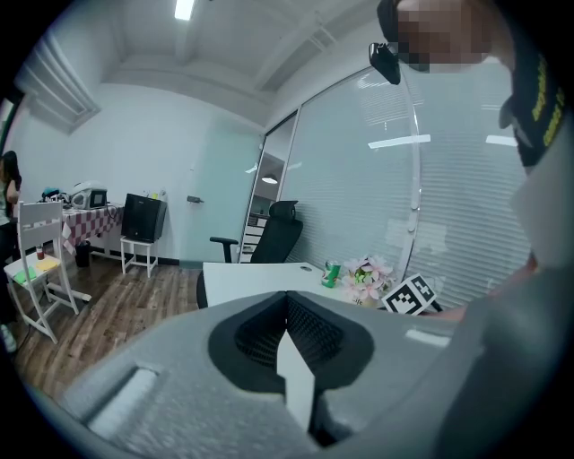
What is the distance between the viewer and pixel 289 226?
0.960m

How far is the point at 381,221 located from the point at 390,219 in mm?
46

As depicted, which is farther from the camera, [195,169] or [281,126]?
[281,126]

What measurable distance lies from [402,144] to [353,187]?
36.3 cm

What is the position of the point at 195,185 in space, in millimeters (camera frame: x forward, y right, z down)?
(1658, -1264, -570)

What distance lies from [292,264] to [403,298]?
636mm

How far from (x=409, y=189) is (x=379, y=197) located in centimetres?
15.2

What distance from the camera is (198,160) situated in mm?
1612

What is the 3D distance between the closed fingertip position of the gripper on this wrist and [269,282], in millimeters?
430

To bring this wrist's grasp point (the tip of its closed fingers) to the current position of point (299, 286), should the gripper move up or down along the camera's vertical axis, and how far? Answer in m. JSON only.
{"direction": "down", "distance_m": 0.194}

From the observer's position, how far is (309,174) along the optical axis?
1056mm

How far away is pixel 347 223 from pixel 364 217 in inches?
4.22

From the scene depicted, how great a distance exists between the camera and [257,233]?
2.286 metres

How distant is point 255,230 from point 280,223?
4.228 ft

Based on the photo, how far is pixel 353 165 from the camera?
74.7 centimetres

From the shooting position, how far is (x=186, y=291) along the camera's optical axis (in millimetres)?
1237

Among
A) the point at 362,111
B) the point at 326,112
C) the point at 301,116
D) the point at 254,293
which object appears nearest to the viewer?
the point at 254,293

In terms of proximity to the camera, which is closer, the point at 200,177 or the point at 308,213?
the point at 308,213

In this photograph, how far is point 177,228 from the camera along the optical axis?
161.0 centimetres

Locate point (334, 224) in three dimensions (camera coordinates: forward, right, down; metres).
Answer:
(0.814, 0.307, -0.006)

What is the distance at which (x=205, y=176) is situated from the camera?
5.607 feet

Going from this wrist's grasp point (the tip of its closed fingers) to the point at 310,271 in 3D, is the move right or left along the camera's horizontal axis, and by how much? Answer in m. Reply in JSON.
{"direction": "right", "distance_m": 0.131}

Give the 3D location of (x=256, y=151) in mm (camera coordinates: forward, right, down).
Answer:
(2061, -480, -1244)

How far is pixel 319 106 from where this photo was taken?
3.465 ft

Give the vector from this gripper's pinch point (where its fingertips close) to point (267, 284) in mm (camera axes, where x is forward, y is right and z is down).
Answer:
(373, -76, 170)

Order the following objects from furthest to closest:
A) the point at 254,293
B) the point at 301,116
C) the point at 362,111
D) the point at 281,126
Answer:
the point at 281,126
the point at 301,116
the point at 362,111
the point at 254,293

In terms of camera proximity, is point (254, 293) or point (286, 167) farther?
point (286, 167)
